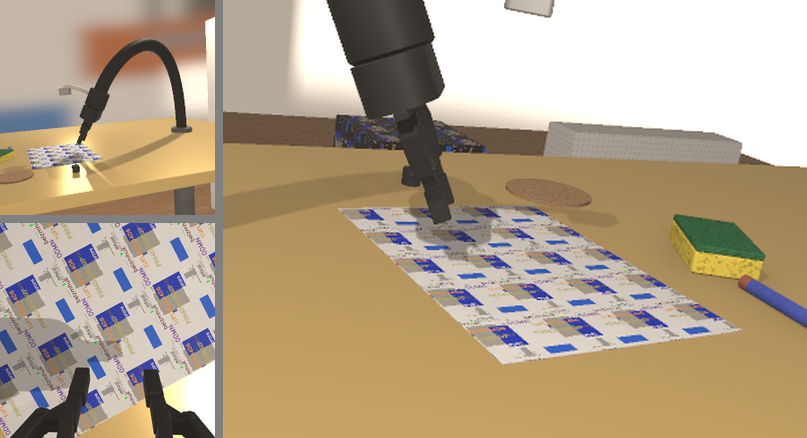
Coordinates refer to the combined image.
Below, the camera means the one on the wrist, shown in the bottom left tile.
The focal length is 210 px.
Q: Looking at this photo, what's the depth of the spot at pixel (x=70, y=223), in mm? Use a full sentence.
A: The range from the camera to the spot at pixel (x=70, y=223) is 192 mm.
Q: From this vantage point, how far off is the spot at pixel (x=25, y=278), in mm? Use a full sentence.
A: The photo places the spot at pixel (x=25, y=278) at a depth of 194 mm.
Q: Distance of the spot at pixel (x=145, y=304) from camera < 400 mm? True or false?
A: True
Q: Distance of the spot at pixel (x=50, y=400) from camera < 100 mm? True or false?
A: False
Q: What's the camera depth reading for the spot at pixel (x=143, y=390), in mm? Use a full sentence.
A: From the viewpoint of this photo, the spot at pixel (x=143, y=390) is 196 mm away.
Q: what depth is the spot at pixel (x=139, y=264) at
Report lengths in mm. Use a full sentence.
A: From the lens, the spot at pixel (x=139, y=264) is about 192 mm away.
